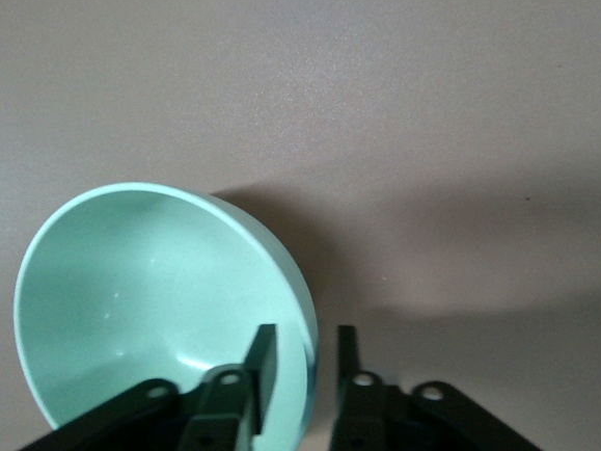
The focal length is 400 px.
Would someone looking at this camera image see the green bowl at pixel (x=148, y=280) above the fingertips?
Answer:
yes
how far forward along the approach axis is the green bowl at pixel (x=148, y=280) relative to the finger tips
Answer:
48 millimetres
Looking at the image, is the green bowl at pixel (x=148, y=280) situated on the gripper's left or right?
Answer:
left
